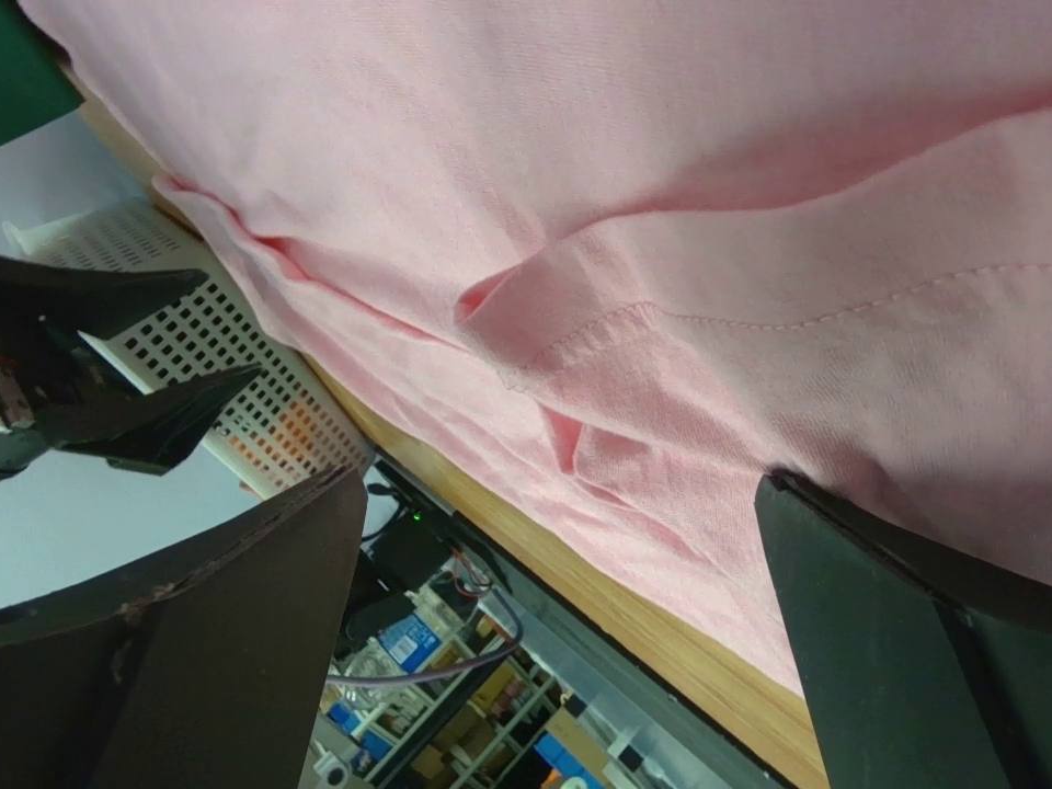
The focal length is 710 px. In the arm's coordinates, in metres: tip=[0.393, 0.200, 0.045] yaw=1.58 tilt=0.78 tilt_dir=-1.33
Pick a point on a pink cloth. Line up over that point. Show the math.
Pink cloth: at (690, 242)
Where the gripper would land: (653, 383)
Error right in the image ~ 0.004 m
Error up in the image ~ 0.053 m
Image right, in the arm's axes = (cos(yaw), sin(yaw)) = (cos(1.58), sin(1.58)) = (-0.009, 1.000)
Image up, in the arm's axes = (-sin(yaw), cos(yaw)) = (-1.000, -0.009)
Move = error right * image right + error up * image up = 0.004 * (-0.009, 1.000) + 0.053 * (-1.000, -0.009) = (-0.053, 0.004) m
Goal = tip + move = (0.393, 0.200) + (-0.053, 0.004) = (0.340, 0.204) m
Distance to move = sqrt((-0.053)**2 + 0.004**2) = 0.053 m
Lined up before moving (within 0.02 m)? 0.053 >= 0.02, so no
